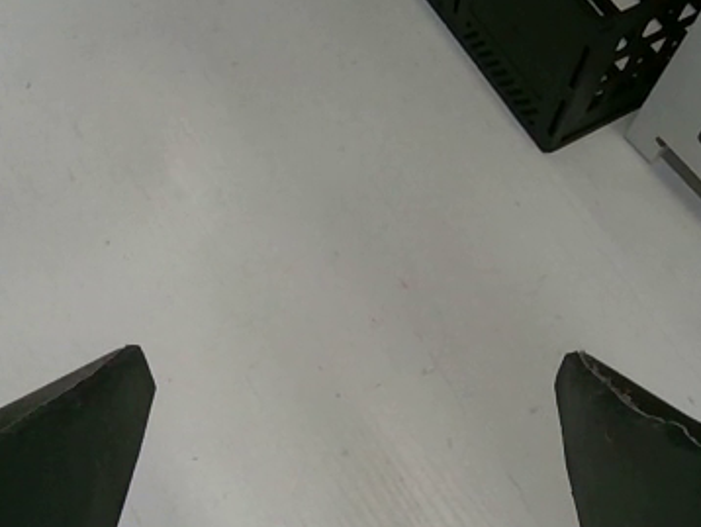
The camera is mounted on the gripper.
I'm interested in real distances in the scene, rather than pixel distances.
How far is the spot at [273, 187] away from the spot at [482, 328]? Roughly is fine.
12 cm.
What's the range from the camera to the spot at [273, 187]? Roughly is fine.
36 cm.
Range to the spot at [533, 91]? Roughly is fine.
35 cm.
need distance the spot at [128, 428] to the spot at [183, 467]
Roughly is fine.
17 cm.
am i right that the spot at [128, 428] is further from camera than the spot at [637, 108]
Nope.
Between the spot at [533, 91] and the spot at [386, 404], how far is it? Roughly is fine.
16 cm.
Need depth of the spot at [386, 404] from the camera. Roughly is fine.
32 cm.
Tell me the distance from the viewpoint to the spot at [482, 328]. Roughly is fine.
33 cm.
